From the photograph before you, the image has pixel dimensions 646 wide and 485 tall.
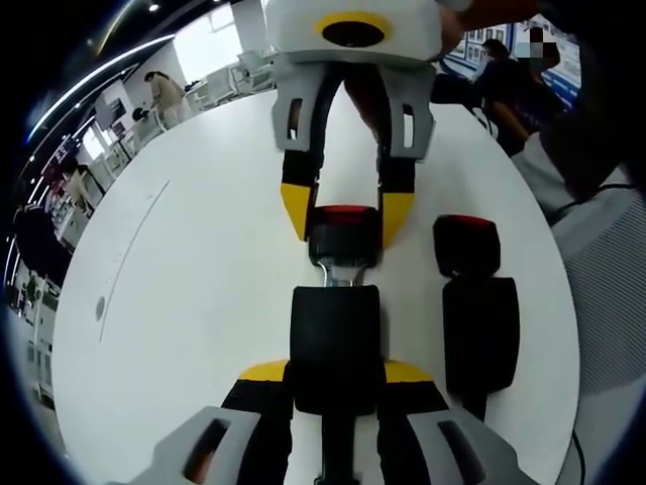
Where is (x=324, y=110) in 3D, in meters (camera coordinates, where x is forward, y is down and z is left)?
(0.119, -0.100, 0.006)

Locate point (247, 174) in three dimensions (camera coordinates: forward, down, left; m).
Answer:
(0.241, -0.107, 0.108)

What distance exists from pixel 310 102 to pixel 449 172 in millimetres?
183

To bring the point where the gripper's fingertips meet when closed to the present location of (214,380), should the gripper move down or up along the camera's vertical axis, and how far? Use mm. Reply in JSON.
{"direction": "down", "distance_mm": 34}

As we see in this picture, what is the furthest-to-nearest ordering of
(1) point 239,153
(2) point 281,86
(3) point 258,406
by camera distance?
(1) point 239,153 > (2) point 281,86 > (3) point 258,406

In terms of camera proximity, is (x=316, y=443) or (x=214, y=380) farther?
(x=214, y=380)

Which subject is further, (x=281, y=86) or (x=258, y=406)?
(x=281, y=86)

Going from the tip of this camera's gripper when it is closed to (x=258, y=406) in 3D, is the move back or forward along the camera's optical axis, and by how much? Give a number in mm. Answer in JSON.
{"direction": "back", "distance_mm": 55}

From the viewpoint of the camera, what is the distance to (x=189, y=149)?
337 millimetres

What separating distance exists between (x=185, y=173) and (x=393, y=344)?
386mm

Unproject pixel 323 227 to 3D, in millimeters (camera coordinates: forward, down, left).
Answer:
(151, -22, 7)

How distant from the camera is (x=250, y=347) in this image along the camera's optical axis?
13.8cm

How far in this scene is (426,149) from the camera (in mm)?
110

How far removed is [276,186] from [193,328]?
0.167m

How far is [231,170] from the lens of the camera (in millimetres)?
253

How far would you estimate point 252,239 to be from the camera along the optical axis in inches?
7.33

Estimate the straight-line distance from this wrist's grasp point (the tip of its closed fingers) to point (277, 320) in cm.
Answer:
5.6

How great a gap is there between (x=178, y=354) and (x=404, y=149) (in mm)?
234

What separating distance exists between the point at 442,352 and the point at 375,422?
0.213 ft

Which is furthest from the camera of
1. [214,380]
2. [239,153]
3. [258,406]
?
[239,153]

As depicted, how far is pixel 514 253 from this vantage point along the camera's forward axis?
0.151 m

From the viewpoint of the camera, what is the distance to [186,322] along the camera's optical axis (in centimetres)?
15.1

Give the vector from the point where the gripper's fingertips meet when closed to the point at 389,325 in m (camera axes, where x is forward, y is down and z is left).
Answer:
(0.022, -0.013, -0.035)

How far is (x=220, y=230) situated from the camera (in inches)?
7.77

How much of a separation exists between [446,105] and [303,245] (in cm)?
44.8

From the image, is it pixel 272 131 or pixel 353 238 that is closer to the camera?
pixel 353 238

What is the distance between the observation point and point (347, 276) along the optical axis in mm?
149
